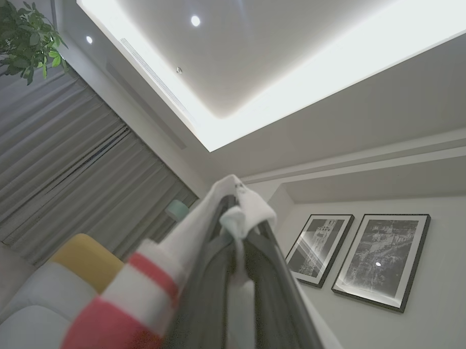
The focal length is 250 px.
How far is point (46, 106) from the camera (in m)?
3.083
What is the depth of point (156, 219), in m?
3.662
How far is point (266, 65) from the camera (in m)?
2.086
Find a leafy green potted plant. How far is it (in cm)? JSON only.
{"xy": [22, 32], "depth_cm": 225.0}
